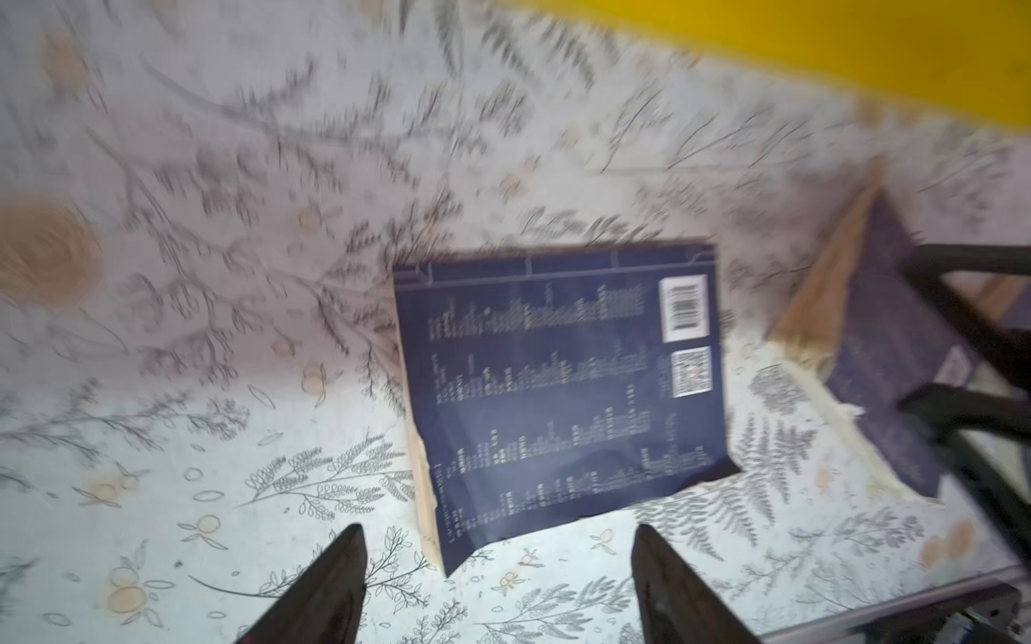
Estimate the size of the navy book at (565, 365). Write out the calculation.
Real size ~ 13.1 cm
Edges: (553, 252), (581, 516)
Apparent size = sqrt((581 - 553)**2 + (516 - 252)**2) = 265 px
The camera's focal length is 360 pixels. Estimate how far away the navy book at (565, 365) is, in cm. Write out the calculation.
Depth = focal length * real size / apparent size = 360 * 13.1 / 265 = 17.8 cm
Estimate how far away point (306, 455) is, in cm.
16.8
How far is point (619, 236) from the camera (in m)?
0.20
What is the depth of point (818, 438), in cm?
25.8
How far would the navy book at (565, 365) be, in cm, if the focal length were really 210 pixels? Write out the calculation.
Depth = focal length * real size / apparent size = 210 * 13.1 / 265 = 10.4 cm
